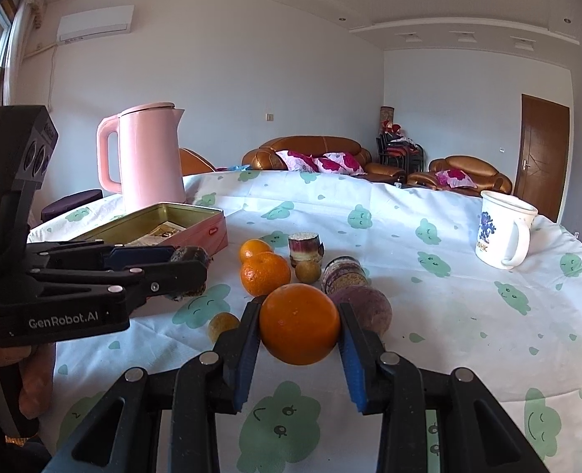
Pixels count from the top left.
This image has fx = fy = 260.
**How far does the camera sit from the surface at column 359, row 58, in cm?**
344.9 cm or so.

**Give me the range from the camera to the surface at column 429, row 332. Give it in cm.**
18.2 cm from the camera.

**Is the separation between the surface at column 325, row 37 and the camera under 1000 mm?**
No

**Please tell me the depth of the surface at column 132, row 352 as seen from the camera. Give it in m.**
It's 0.158 m away.

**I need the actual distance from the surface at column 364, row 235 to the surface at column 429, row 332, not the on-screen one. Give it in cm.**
Somewhere around 21.3 cm.

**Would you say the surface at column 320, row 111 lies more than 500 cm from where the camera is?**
No

